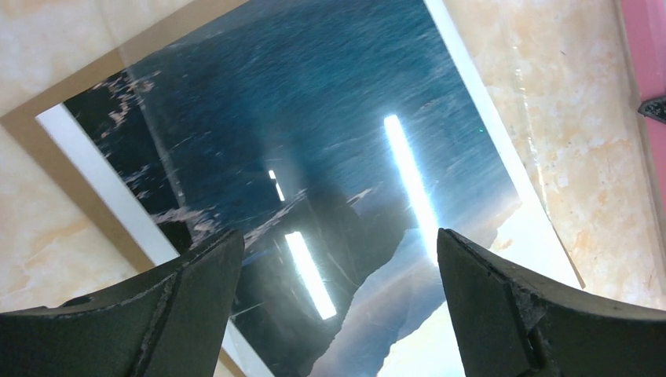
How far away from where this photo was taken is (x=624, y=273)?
36.2 cm

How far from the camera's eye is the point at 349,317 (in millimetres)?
282

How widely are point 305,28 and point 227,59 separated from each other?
2.46 inches

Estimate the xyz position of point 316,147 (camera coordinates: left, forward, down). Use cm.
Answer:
(1.7, 26.3, -3.2)

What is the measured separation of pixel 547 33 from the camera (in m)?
0.311

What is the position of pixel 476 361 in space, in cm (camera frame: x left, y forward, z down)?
(-4.3, 10.5, 5.4)

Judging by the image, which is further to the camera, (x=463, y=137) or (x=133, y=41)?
(x=463, y=137)

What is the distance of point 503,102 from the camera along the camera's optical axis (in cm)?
30.5

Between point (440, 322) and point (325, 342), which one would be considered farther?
point (440, 322)

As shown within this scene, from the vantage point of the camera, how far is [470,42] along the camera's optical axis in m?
0.292

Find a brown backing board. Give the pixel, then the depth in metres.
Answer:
(85, 197), 0.227 metres

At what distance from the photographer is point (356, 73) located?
265 millimetres

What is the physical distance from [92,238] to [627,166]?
489mm

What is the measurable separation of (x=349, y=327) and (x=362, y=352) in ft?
0.087

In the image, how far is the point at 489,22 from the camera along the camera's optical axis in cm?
29.4

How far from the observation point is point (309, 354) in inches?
10.89

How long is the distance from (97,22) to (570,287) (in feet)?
0.947

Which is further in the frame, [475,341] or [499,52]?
[499,52]
